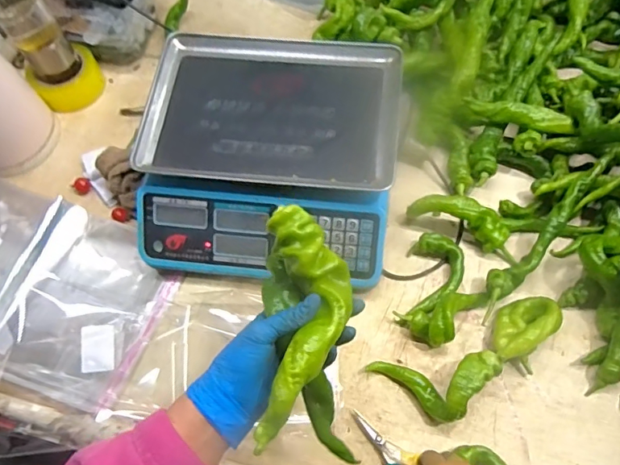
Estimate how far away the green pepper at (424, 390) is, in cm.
56.4
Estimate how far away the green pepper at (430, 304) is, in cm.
61.8
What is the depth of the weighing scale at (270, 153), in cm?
65.4
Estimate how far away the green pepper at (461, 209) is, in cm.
64.5
